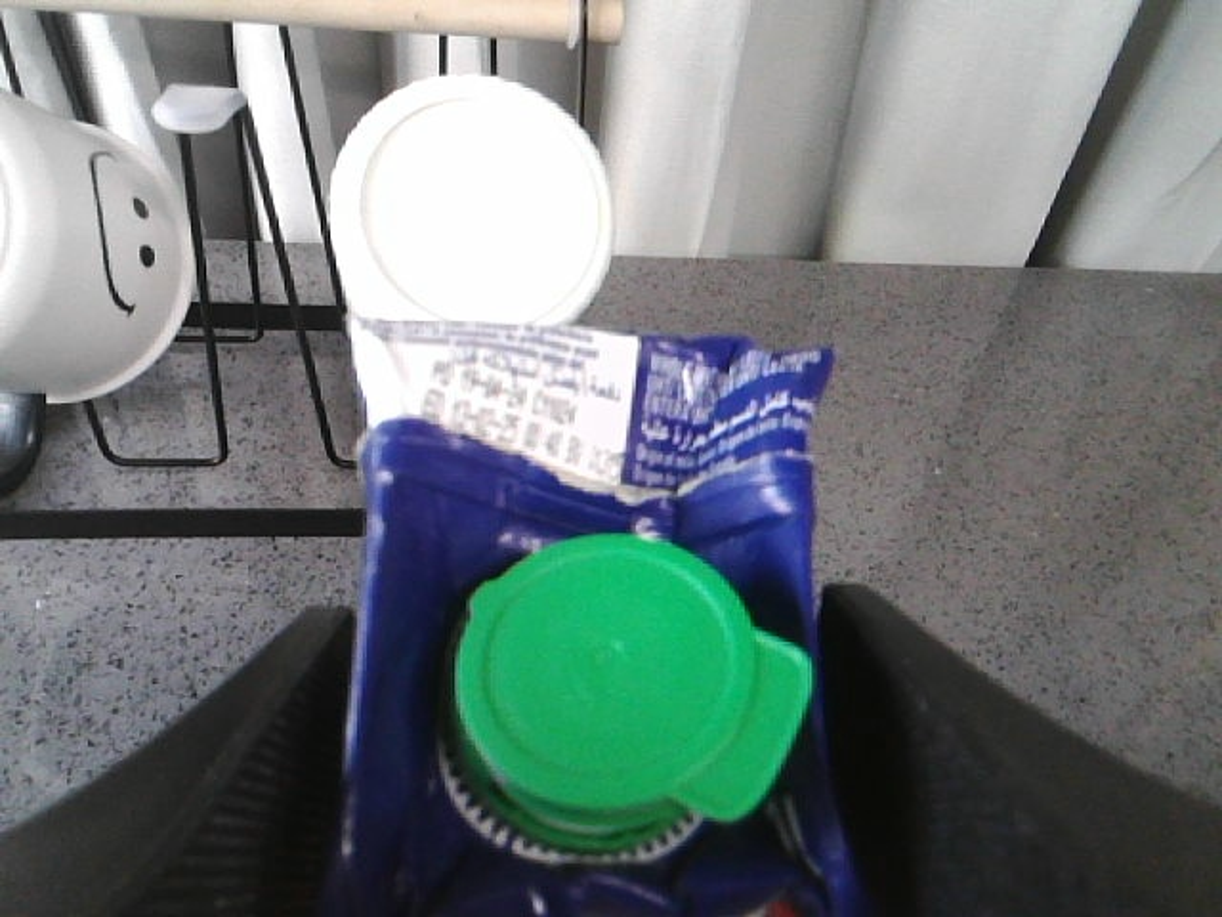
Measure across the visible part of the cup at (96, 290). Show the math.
True size ≈ 8.1 cm
Edges: (96, 128), (96, 396)
Size in the image = 396 − 128 = 268 px
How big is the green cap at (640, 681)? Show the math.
True size ≈ 3.3 cm
Edges: (459, 721), (796, 647)
Size in the image = √((796 − 459)² + (721 − 647)²) = 345 px
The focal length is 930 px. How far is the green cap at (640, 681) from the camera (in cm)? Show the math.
Depth = focal length × true size ÷ size in the image = 930 × 3.3 ÷ 345 = 8.9 cm
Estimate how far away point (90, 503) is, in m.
0.35
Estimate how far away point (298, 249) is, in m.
0.47
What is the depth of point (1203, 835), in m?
0.07
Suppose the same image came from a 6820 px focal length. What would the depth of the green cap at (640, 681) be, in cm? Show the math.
Depth = focal length × true size ÷ size in the image = 6820 × 3.3 ÷ 345 = 65.2 cm
